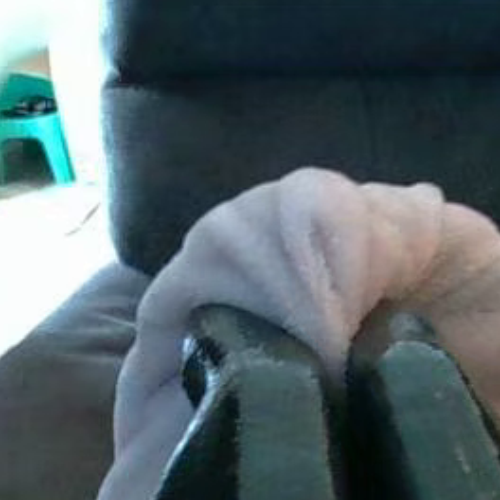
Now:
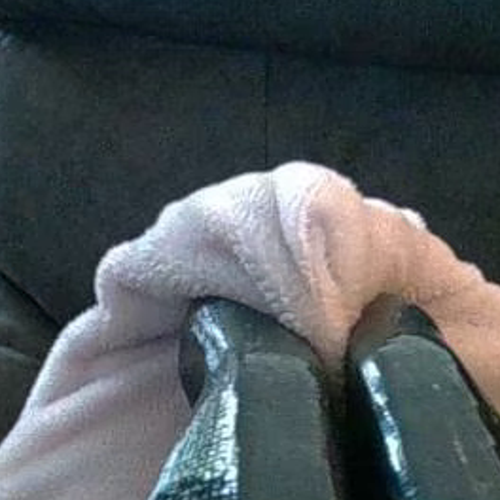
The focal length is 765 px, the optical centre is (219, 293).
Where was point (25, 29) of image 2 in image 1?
[167, 84]
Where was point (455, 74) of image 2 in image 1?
out of view
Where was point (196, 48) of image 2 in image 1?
[305, 80]
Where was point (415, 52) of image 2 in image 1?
[479, 57]
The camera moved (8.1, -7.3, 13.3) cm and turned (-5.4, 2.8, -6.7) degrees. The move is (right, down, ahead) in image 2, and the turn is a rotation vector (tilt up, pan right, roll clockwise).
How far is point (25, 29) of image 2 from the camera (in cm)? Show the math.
In image 1: (167, 84)
Lens distortion: small
Without the rotation = (167, 84) rotated by (5.4, -2.8, 6.7) degrees = (157, -4)
Disparity in x = 157 − 25 = 132 px
Pixels from centre = 157 − 219 = -62 px
Depth = (focal length × move right − pixels from centre × move ahead) ÷ disparity = (765 × 8.1 − (-62) × 13.3) ÷ 132 = (6196.5 − (-824.6)) ÷ 132 = 7021.1 ÷ 132 = 53.2 cm
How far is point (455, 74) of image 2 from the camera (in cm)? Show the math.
In image 1: out of view, so can't triangulate
Depth by eye ≈ 46.3 cm
